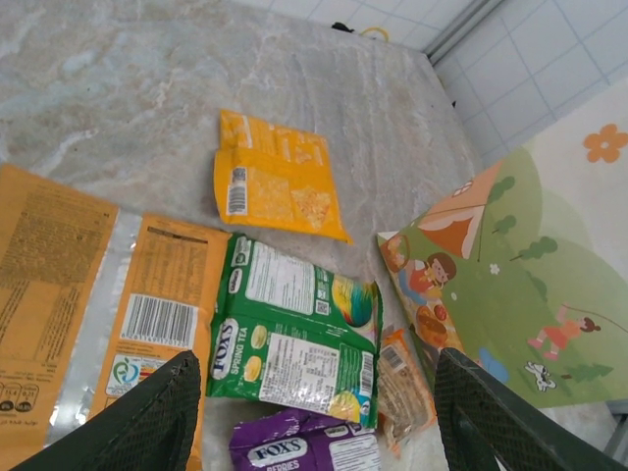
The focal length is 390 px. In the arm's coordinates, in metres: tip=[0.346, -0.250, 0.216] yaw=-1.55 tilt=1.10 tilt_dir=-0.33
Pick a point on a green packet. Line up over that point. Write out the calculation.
Green packet: at (297, 328)
Spot straight below the gripper: (137, 419)
Error right in the image ≈ 0.099 m
Error up in the image ≈ 0.069 m
Image right, in the arm's axes = (cos(yaw), sin(yaw)) = (cos(-1.55), sin(-1.55)) = (0.021, -1.000)
Image up, in the arm's axes = (-sin(yaw), cos(yaw)) = (1.000, 0.021)
Move = error right · image right + error up · image up = 0.099 · (0.021, -1.000) + 0.069 · (1.000, 0.021) = (0.071, -0.098) m
Target = tip + move = (0.346, -0.250) + (0.071, -0.098) = (0.417, -0.348) m
Distance to move = √(0.071² + (-0.098)²) = 0.121 m
Lined up to begin with (within 0.02 m)? 0.121 ≥ 0.02, so no
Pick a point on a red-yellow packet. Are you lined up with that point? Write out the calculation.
Red-yellow packet: at (406, 402)
Spot straight below the gripper: (137, 419)
Error right in the image ≈ 0.219 m
Error up in the image ≈ 0.020 m
Image right, in the arm's axes = (cos(yaw), sin(yaw)) = (cos(-1.55), sin(-1.55)) = (0.021, -1.000)
Image up, in the arm's axes = (-sin(yaw), cos(yaw)) = (1.000, 0.021)
Move = error right · image right + error up · image up = 0.219 · (0.021, -1.000) + 0.020 · (1.000, 0.021) = (0.025, -0.219) m
Target = tip + move = (0.346, -0.250) + (0.025, -0.219) = (0.371, -0.469) m
Distance to move = √(0.025² + (-0.219)²) = 0.220 m
Lined up (within 0.02 m)? 0.220 ≥ 0.02, so no
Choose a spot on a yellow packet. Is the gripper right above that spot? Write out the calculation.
Yellow packet: at (273, 179)
Spot straight below the gripper: (137, 419)
Error right in the image ≈ 0.071 m
Error up in the image ≈ 0.207 m
Image right, in the arm's axes = (cos(yaw), sin(yaw)) = (cos(-1.55), sin(-1.55)) = (0.021, -1.000)
Image up, in the arm's axes = (-sin(yaw), cos(yaw)) = (1.000, 0.021)
Move = error right · image right + error up · image up = 0.071 · (0.021, -1.000) + 0.207 · (1.000, 0.021) = (0.208, -0.067) m
Target = tip + move = (0.346, -0.250) + (0.208, -0.067) = (0.554, -0.317) m
Distance to move = √(0.208² + (-0.067)²) = 0.219 m
Lined up (within 0.02 m)? 0.219 ≥ 0.02, so no
